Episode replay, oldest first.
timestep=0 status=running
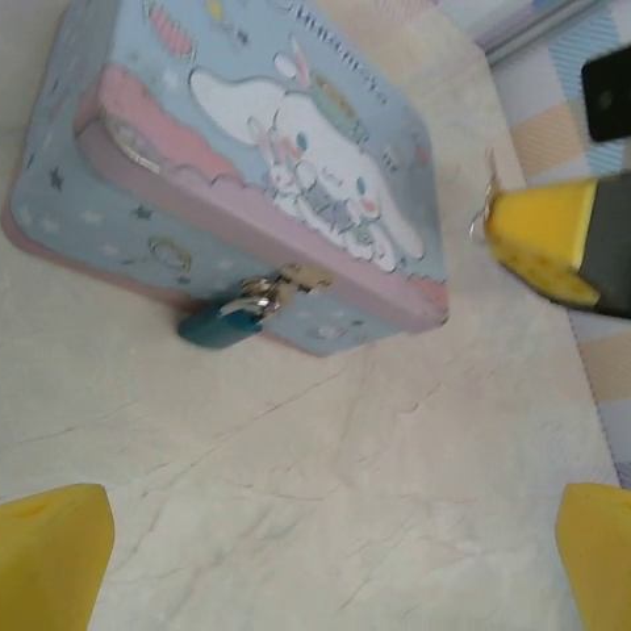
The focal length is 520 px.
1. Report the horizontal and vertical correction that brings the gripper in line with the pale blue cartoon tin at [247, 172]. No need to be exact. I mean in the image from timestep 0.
Shift it 26mm left and 42mm up.
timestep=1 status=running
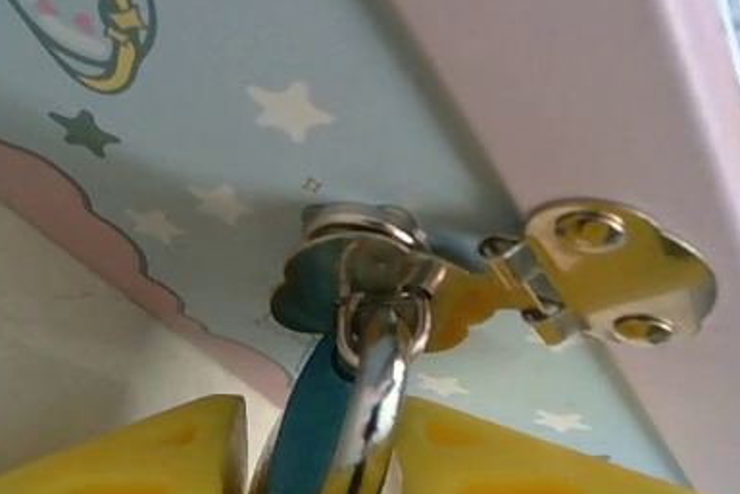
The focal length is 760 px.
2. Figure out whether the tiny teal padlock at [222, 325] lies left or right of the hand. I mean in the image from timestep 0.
For the tiny teal padlock at [222, 325], it's left.
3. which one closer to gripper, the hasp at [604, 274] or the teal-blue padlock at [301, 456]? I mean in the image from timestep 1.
The teal-blue padlock — that one's closer.
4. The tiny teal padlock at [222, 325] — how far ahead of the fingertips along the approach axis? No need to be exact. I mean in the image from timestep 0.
114mm or so.
